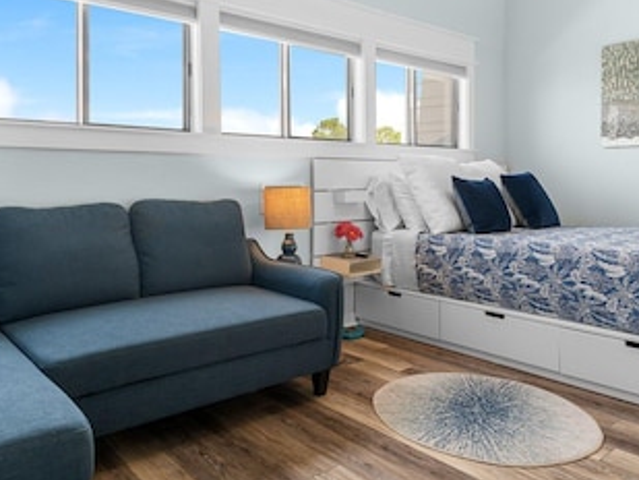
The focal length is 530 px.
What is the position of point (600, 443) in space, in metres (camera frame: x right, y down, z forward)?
(1.08, 0.78, 2.34)

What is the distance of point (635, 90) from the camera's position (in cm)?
431

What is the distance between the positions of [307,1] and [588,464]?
2886 mm

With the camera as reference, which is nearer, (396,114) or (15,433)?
(15,433)

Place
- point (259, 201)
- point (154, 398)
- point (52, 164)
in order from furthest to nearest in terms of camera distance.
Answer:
point (259, 201), point (52, 164), point (154, 398)

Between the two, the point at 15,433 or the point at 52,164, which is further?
the point at 52,164

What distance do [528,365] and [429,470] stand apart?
126cm

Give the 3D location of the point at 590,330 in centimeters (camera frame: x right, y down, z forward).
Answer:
(131, 42, 286)

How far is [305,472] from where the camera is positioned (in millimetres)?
2029

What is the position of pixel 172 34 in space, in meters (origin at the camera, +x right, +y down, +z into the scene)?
(-0.86, -1.21, 2.91)

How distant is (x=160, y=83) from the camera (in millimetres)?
2906

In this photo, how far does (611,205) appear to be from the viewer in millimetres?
4560

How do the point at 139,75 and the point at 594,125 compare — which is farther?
the point at 594,125

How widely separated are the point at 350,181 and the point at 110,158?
5.54 feet

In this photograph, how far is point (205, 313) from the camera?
2.25 m

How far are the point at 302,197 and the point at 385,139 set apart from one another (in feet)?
4.62

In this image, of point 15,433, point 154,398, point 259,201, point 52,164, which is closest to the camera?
point 15,433

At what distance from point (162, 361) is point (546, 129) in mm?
4144

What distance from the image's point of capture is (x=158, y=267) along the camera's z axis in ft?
8.38

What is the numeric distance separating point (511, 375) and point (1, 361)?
2.47 metres

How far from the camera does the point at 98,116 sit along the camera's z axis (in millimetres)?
2693

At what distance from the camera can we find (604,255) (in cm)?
287

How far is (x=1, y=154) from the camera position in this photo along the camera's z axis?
2.29 meters
